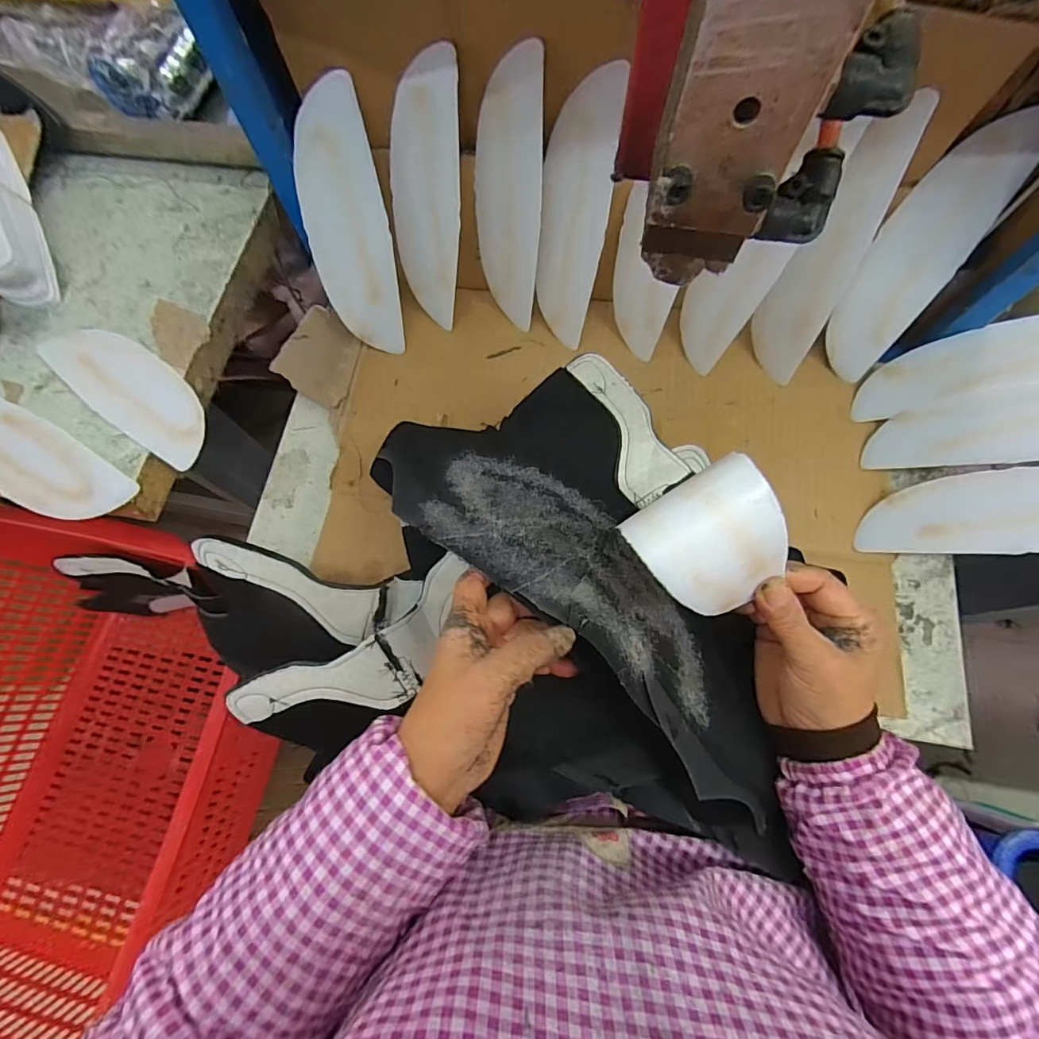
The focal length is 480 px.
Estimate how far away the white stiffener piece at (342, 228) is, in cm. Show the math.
Opposite edges: (320, 76), (389, 354)
True size ≈ 26.6 cm
Apparent size = √((389 - 320)² + (354 - 76)²) = 286 px
Distance from the camera = focal length × true size / apparent size = 480 × 26.6 / 286 = 44.6 cm
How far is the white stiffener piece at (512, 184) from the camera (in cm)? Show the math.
Opposite edges: (519, 42), (514, 325)
True size ≈ 26.4 cm
Apparent size = √((519 - 514)² + (325 - 42)²) = 283 px
Distance from the camera = focal length × true size / apparent size = 480 × 26.4 / 283 = 44.8 cm
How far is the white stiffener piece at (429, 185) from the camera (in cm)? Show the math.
Opposite edges: (436, 41), (436, 323)
True size ≈ 26.3 cm
Apparent size = 323 - 41 = 282 px
Distance from the camera = focal length × true size / apparent size = 480 × 26.3 / 282 = 44.8 cm
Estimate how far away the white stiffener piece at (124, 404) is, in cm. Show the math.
Opposite edges: (43, 342), (199, 454)
True size ≈ 18.2 cm
Apparent size = √((199 - 43)² + (454 - 342)²) = 192 px
Distance from the camera = focal length × true size / apparent size = 480 × 18.2 / 192 = 45.5 cm
